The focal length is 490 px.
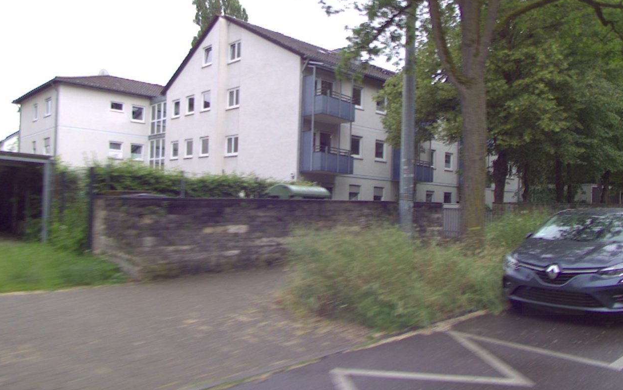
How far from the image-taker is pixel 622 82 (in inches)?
895

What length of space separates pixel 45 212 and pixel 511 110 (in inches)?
592

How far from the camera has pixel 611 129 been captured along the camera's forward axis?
78.2 feet

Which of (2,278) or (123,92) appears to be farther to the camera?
(123,92)

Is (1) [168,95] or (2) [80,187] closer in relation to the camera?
(2) [80,187]

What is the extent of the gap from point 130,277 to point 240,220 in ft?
7.73

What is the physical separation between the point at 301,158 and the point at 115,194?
1606cm

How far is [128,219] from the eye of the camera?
832 centimetres

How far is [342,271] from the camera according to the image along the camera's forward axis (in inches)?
264

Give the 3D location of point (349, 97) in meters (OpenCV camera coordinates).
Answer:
(1.97, -4.94, 26.26)

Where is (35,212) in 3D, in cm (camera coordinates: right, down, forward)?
(-788, 47, 1341)

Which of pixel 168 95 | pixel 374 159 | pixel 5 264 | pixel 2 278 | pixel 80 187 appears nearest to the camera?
pixel 2 278

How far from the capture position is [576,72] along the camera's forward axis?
18.6 meters

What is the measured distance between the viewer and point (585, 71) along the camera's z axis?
1782 cm

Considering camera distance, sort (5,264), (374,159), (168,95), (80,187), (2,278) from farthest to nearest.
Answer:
1. (168,95)
2. (374,159)
3. (80,187)
4. (5,264)
5. (2,278)

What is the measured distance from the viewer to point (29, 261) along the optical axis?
858 cm

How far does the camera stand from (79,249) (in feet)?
33.0

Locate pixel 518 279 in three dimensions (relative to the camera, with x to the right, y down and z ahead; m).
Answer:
(2.88, 1.14, 7.19)

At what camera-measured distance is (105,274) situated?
7825mm

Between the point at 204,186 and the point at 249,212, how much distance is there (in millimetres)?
3791

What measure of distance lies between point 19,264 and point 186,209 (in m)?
3.17

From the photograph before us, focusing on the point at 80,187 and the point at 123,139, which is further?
the point at 123,139

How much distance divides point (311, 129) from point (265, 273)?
1664 centimetres
